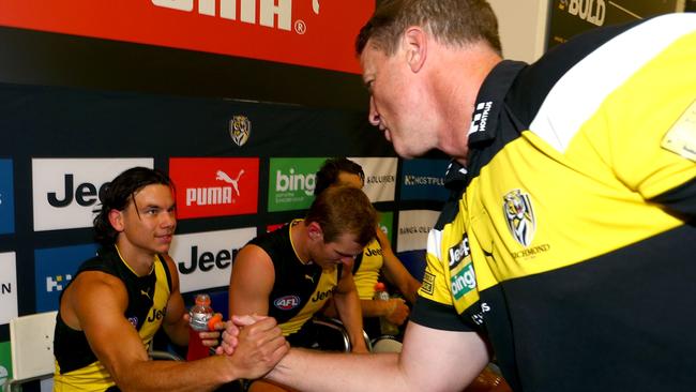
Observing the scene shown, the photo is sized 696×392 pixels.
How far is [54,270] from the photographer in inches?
88.8

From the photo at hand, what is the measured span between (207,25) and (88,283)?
143cm

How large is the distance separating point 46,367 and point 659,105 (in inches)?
90.9

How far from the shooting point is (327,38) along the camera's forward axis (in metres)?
3.24

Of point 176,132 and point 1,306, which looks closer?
point 1,306

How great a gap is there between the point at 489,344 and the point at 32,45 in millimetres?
2097

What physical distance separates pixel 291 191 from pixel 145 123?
96 cm

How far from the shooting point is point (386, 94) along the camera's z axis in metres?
1.04

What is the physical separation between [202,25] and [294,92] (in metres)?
0.66

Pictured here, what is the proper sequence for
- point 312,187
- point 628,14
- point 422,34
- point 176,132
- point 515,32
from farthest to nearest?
point 628,14 > point 515,32 > point 312,187 > point 176,132 > point 422,34

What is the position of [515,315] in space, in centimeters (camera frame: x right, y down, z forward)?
(23, 17, 76)

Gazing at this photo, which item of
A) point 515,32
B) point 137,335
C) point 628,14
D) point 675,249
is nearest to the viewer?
point 675,249

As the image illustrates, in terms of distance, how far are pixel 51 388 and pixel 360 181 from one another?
180 cm

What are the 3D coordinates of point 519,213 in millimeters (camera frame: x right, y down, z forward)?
(232, 24, 728)

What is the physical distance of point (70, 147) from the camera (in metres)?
2.25

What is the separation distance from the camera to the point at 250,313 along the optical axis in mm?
2230

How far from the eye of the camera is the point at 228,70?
2.82m

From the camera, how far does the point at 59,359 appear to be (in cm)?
198

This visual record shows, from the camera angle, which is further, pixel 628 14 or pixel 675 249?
pixel 628 14

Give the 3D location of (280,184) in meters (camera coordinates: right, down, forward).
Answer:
(-0.39, -0.06, 3.07)

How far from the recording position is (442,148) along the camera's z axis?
1.04 meters

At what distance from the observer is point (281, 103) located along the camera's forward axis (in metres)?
3.04

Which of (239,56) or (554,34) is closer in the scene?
(239,56)
